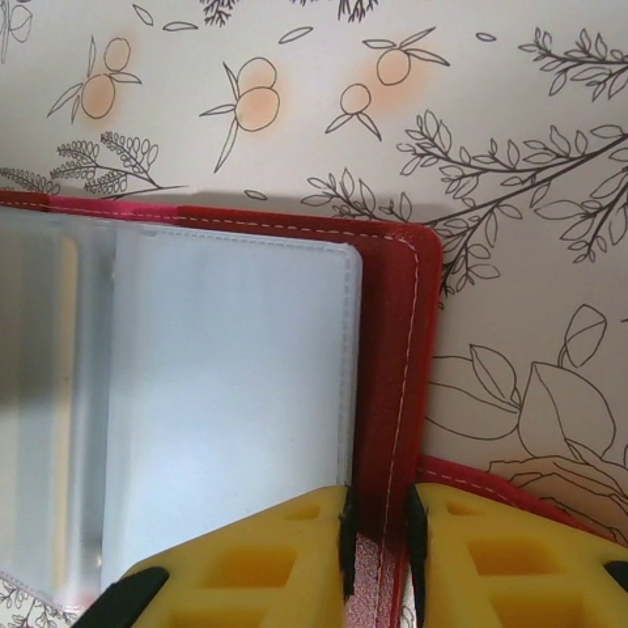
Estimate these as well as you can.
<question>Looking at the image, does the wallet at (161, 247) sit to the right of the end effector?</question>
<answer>nope</answer>
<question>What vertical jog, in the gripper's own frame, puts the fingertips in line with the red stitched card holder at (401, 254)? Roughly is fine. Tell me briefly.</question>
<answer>Move 4 centimetres up.</answer>
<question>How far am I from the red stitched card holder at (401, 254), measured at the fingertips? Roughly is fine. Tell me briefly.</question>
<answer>It measures 5 centimetres.</answer>
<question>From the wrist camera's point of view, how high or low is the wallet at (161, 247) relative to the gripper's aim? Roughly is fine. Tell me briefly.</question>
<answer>Should be 4 centimetres up.</answer>
